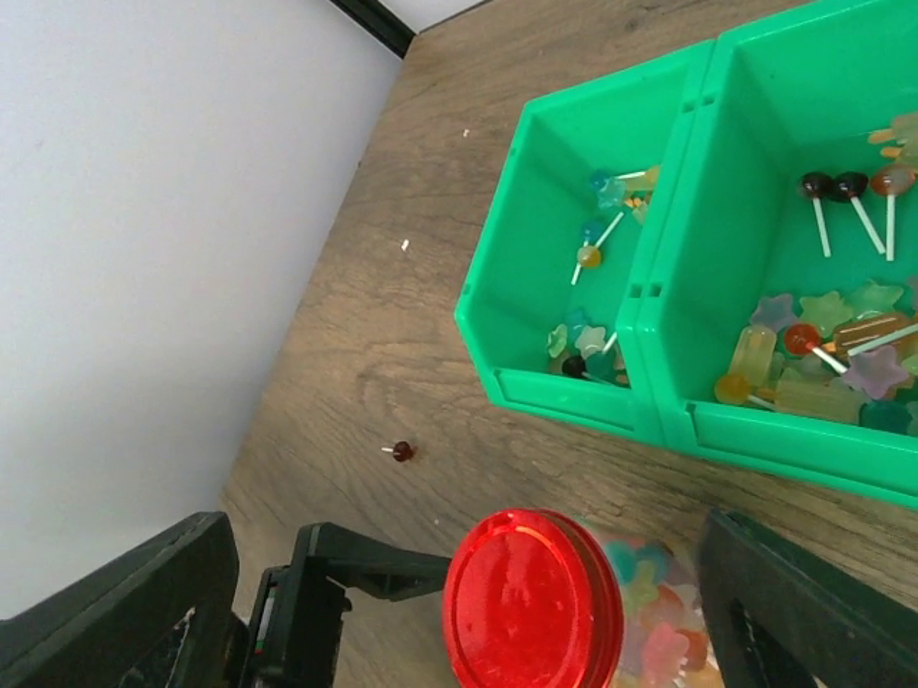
[request] Find the gripper displacement, left-right and up-down in the camera view, that aligns it with the red lid located at (534,617). Answer in cm.
[reply] Adjust 2.2 cm right and 7.7 cm down.
[request] Which way to the jar located at (560,601) from the tool tip, left or right?
[reply] Right, no doubt.
[request] how far away is the jar located at (560,601) from the camera in this shot
Answer in cm.
[reply] Maybe 16.6 cm.
[request] Is the red lid located at (534,617) still farther away than 6 cm along the line the tool tip is pointing? Yes or no?
[reply] No
